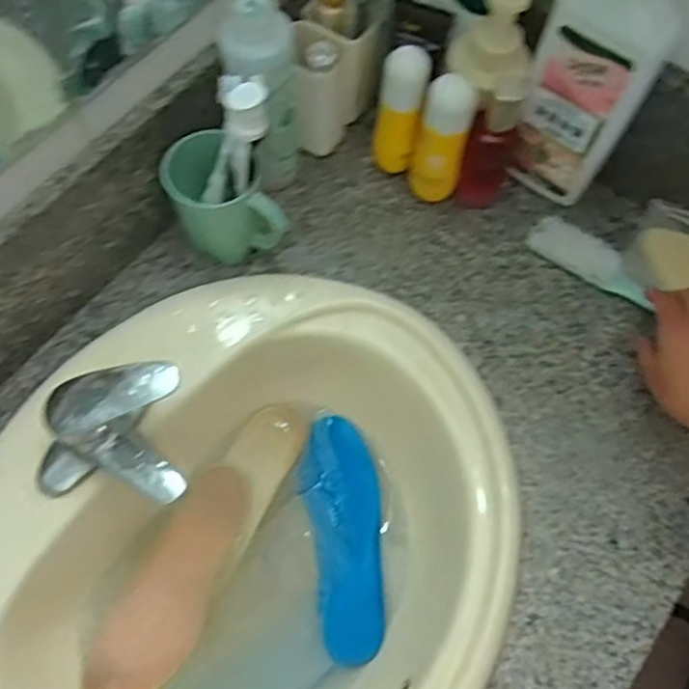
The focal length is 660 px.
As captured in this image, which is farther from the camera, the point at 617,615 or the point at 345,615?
the point at 345,615

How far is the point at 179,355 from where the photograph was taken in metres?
0.61

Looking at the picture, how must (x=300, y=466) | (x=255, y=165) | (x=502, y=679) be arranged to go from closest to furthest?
(x=502, y=679)
(x=255, y=165)
(x=300, y=466)

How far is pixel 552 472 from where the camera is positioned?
0.59 meters

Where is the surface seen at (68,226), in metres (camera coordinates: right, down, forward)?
(-0.231, -0.099, 0.554)

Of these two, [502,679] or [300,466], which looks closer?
[502,679]

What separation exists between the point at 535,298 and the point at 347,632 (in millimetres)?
369

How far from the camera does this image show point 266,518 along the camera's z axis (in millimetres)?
649

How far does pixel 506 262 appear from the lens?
2.218 ft

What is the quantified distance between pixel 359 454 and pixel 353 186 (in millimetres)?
277

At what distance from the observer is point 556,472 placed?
1.948 feet

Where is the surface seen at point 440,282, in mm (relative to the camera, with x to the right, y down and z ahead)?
(96, -62, 659)

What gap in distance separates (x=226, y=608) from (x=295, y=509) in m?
0.11

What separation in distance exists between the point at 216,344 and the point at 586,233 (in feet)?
1.25

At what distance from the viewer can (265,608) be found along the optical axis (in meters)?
0.62

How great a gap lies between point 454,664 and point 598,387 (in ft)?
0.92

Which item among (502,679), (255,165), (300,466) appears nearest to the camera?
(502,679)

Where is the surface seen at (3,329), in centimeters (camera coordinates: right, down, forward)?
(-29.0, -1.3, 56.1)

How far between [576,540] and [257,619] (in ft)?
0.98

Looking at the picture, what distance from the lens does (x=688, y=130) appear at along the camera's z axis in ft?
1.91

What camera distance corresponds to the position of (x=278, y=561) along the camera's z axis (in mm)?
638

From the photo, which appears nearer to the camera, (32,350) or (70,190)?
(70,190)

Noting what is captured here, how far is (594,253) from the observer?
0.66 meters
